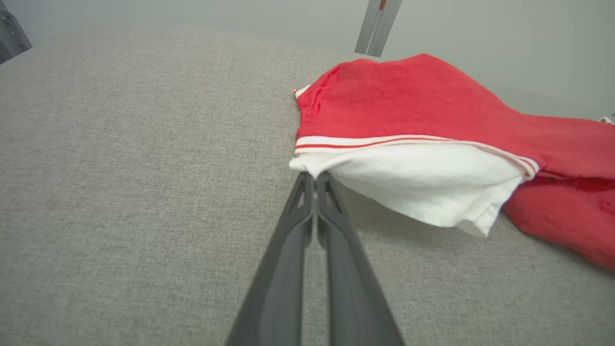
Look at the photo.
Need depth of the spot at pixel (172, 104) from the camera. No need to be exact. Answer in a sentence. Seen from the camera, the spot at pixel (172, 104) lies at a depth of 21cm.
What's the distance to the spot at pixel (114, 76) from the camera position? No need to be exact. Answer in a sentence. The camera is separated from the spot at pixel (114, 76) by 22cm.
What's the depth to the spot at pixel (242, 273)? No need to be exact. Answer in a sentence. From where the picture was taken, the spot at pixel (242, 273) is about 13cm away.
Estimate the camera's range to the red garment at (408, 105). No need to be exact. Answer in a sentence. The distance from the camera to the red garment at (408, 105) is 19cm.
Tell me the distance from the camera to the spot at pixel (375, 203). No need to be exact. Answer in a sentence. The range from the camera to the spot at pixel (375, 203) is 17cm.
